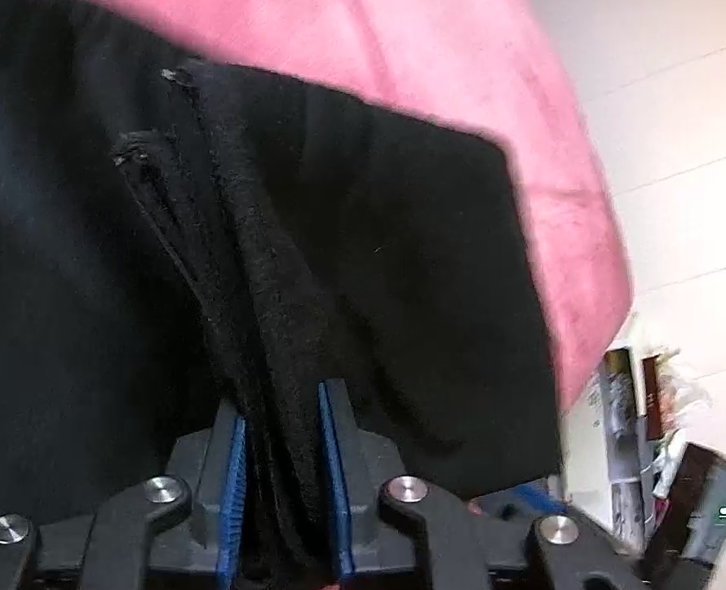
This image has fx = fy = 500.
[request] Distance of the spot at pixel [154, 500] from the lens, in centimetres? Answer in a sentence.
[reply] From the lens, the spot at pixel [154, 500] is about 7.1 centimetres away.
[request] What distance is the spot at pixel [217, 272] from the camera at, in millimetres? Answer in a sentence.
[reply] The distance between the lens and the spot at pixel [217, 272] is 110 millimetres.
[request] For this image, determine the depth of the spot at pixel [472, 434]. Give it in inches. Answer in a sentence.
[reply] The spot at pixel [472, 434] appears at a camera distance of 6.7 inches.
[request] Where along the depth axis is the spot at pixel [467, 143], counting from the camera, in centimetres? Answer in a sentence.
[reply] The z-distance from the camera to the spot at pixel [467, 143] is 18.4 centimetres.
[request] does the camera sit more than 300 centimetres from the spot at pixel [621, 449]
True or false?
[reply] false
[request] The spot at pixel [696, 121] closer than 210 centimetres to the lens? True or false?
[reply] true
